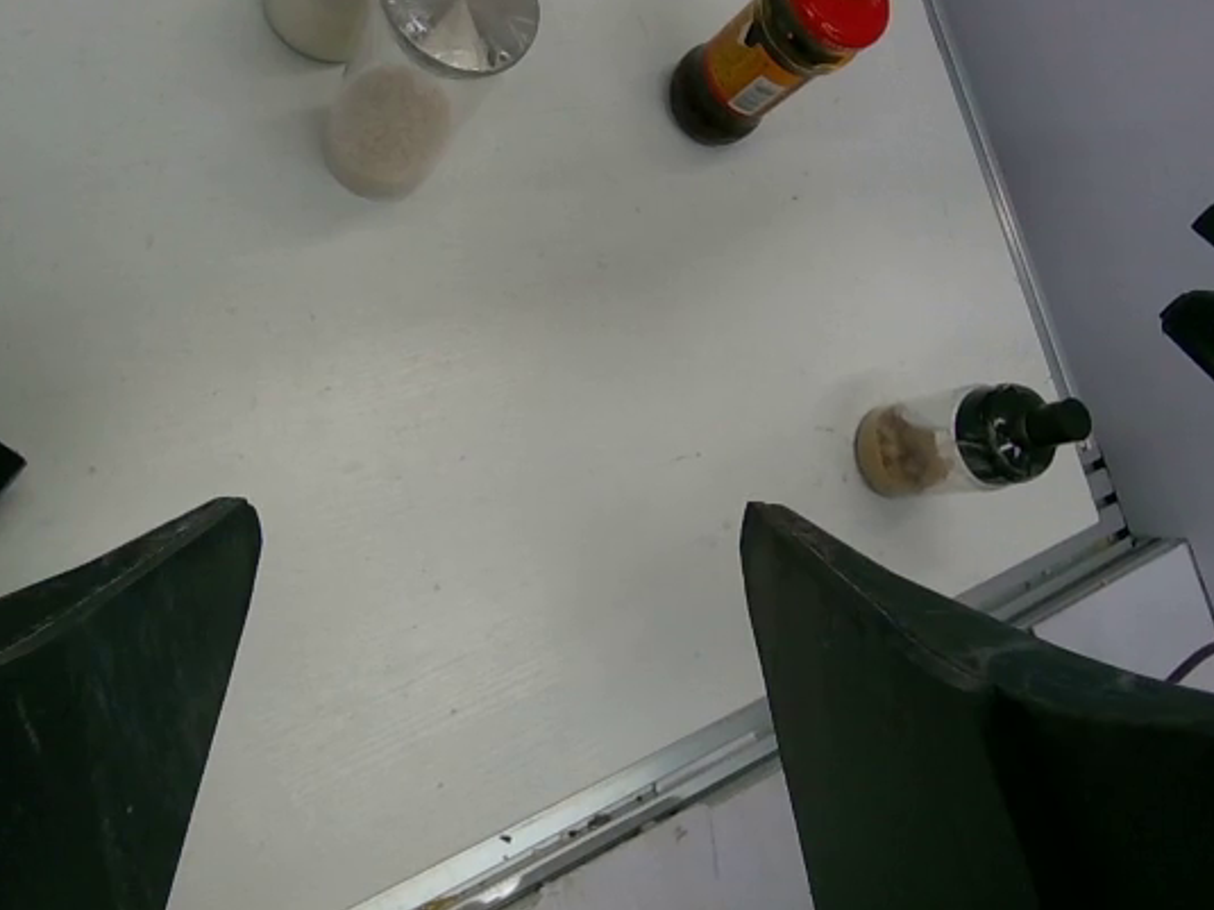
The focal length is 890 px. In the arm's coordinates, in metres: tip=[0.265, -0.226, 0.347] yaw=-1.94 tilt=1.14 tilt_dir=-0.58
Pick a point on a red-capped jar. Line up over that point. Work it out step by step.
Red-capped jar: at (820, 7)
Spot straight below the gripper: (248, 580)
Error right in the picture: about 0.252 m
Error up in the picture: about 0.299 m
Picture right, in the arm's axes = (cos(yaw), sin(yaw)) = (cos(-1.94), sin(-1.94)) = (-0.361, -0.933)
Picture up, in the arm's axes = (-sin(yaw), cos(yaw)) = (0.933, -0.361)
Move = error right * picture right + error up * picture up = 0.252 * (-0.361, -0.933) + 0.299 * (0.933, -0.361) = (0.188, -0.343) m
New position = tip + move = (0.265, -0.226) + (0.188, -0.343) = (0.453, -0.569) m
Distance to move = sqrt(0.188^2 + (-0.343)^2) = 0.391 m
Lined up already (within 0.02 m)? 0.391 >= 0.02, so no
